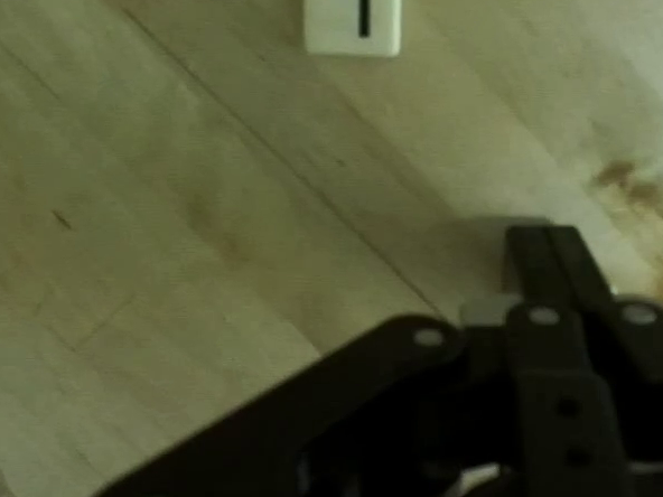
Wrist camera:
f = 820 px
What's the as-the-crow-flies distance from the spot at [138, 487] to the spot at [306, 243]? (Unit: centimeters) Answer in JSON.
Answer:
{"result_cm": 9.5}
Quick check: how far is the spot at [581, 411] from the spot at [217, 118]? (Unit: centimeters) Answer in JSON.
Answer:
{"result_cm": 10.6}
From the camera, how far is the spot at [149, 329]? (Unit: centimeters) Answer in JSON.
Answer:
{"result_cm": 19.9}
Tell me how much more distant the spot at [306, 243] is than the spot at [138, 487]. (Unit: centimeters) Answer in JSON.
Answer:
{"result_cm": 8.9}
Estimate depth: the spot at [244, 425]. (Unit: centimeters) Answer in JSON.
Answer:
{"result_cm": 10.2}
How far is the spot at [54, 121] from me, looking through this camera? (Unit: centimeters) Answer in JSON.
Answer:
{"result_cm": 18.2}
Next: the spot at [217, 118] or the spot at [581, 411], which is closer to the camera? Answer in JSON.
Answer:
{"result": "spot at [581, 411]"}
